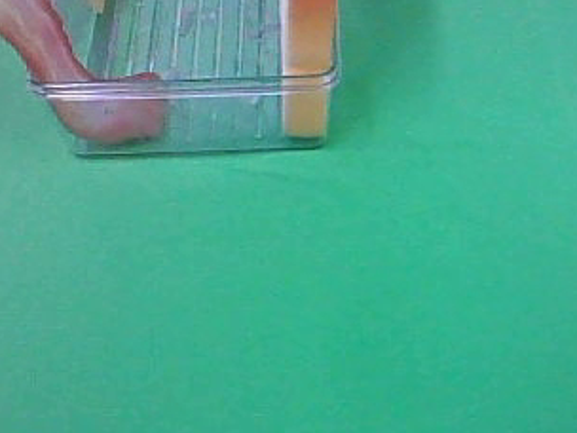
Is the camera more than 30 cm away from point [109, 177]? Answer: yes
